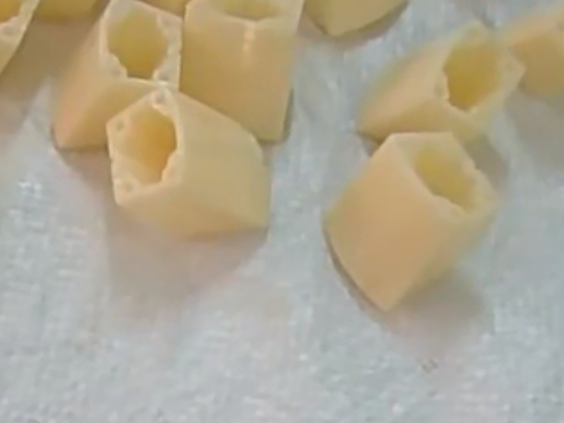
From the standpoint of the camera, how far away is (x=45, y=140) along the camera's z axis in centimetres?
34.0

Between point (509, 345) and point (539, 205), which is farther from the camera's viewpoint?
point (539, 205)

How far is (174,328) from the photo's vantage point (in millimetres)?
305

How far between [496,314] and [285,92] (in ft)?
0.332

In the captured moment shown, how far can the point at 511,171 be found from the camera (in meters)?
0.342

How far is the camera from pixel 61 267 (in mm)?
314

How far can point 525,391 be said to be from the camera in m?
0.295

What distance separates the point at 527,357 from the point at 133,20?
16.0 cm

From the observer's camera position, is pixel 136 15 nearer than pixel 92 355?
No

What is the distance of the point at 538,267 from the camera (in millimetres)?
320

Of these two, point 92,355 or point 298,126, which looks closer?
point 92,355

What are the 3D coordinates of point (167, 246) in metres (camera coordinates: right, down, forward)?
(-0.035, 0.011, 0.317)

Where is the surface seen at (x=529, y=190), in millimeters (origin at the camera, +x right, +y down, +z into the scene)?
(81, -7, 338)

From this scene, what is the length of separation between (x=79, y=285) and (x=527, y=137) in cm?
15.6

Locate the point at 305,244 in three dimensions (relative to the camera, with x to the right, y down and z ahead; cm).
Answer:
(0.7, 1.0, 32.0)

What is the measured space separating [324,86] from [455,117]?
5.6 cm

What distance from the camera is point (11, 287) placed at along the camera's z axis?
1.011 ft

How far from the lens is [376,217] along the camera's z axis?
30.7cm

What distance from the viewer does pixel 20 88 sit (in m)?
0.353

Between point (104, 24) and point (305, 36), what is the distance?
77mm

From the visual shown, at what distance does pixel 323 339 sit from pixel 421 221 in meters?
0.045
